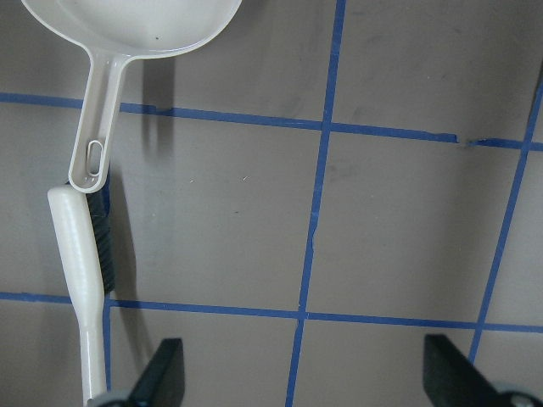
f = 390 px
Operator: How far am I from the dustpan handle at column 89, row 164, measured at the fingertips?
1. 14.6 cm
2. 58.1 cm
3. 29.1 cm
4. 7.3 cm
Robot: 3.
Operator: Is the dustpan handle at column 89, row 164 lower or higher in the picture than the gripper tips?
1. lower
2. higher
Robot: 2.
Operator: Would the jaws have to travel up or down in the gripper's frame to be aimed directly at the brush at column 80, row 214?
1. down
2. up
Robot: 2.
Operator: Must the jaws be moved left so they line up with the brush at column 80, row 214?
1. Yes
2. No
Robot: 1.
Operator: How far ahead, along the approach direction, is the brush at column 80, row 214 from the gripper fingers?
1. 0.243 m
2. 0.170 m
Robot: 1.
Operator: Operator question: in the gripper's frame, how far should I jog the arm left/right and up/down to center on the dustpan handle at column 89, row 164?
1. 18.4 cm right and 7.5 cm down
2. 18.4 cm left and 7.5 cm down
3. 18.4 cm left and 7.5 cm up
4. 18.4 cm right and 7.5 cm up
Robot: 3.
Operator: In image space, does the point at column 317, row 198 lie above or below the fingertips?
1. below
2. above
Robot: 2.
